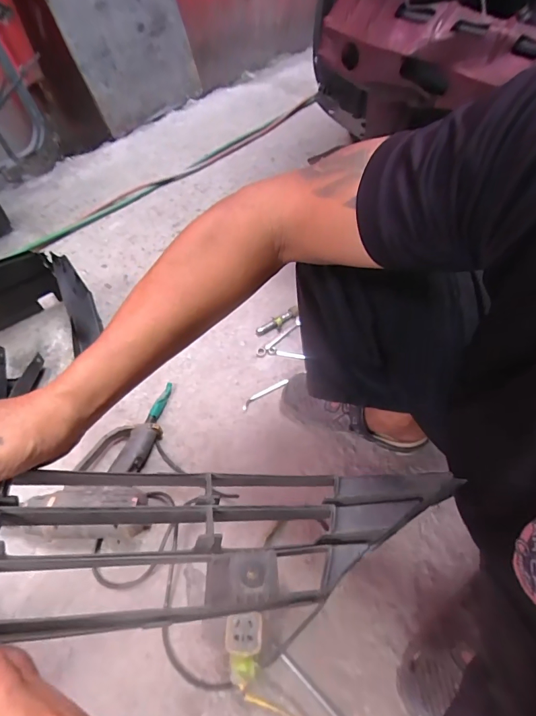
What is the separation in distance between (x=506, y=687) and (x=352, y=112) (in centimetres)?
105.3

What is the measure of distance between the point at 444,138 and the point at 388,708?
0.67 m

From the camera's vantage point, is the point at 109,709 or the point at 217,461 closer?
the point at 109,709

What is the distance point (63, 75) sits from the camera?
1189 mm

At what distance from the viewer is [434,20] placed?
0.49 m

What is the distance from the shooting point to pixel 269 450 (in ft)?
2.35

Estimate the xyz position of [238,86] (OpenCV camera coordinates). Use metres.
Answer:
(-0.102, -0.948, 1.355)

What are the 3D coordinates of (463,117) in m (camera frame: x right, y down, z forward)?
(0.112, -0.137, 0.222)

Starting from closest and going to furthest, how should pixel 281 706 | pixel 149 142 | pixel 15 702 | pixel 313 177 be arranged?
pixel 15 702 < pixel 313 177 < pixel 281 706 < pixel 149 142

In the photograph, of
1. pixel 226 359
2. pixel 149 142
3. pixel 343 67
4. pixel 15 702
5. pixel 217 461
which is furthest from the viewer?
pixel 149 142

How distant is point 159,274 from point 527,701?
1.354 ft

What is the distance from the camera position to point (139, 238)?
3.307 ft

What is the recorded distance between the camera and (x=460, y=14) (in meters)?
0.48

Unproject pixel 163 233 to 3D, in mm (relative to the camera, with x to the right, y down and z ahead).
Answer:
(-276, -330, 1028)

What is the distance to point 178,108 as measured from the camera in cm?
135.1

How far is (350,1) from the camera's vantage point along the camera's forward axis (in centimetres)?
53.1

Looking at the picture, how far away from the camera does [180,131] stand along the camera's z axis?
1274 millimetres

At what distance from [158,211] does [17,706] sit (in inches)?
41.93

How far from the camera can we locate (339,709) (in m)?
0.51

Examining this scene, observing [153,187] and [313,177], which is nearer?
[313,177]

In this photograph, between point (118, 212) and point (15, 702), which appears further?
point (118, 212)

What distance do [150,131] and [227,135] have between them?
9.78 inches
